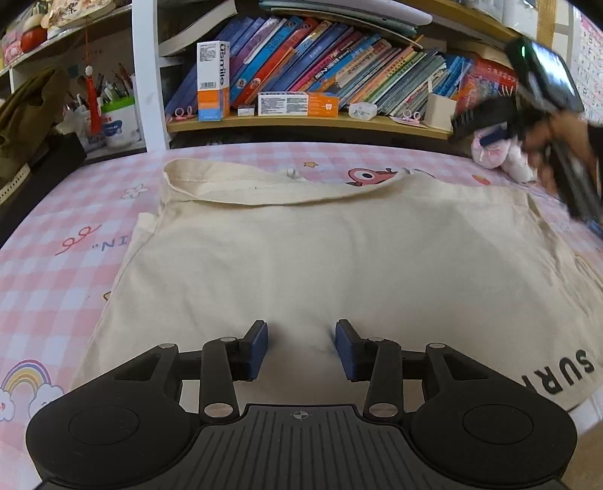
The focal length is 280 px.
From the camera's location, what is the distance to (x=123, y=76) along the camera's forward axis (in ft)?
1.50

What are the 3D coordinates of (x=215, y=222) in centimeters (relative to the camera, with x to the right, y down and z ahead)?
(-7.5, -3.2, 23.7)

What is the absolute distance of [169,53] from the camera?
0.34 metres

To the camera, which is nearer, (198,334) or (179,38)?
(198,334)

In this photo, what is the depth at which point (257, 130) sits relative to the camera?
0.47 meters

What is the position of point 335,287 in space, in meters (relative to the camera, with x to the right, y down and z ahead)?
(0.022, 0.018, 0.182)

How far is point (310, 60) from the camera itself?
430 mm

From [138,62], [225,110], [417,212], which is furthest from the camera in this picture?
[225,110]

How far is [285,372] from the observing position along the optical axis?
0.467ft

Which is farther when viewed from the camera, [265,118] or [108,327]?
[265,118]

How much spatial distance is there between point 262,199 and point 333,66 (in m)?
0.37

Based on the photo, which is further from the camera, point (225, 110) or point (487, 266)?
point (225, 110)

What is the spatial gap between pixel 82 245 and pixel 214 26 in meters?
0.41

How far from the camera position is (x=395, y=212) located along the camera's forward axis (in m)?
0.24

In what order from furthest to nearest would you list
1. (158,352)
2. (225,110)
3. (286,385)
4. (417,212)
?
1. (225,110)
2. (417,212)
3. (286,385)
4. (158,352)

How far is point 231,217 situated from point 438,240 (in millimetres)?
180

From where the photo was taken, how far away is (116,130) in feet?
1.41

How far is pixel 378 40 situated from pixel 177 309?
58.0 cm

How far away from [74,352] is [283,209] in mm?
210

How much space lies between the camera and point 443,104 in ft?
1.51

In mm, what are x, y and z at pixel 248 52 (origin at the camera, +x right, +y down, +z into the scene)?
(-97, -376, 405)

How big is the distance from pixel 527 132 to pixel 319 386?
280 mm

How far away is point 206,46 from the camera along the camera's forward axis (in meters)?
0.33
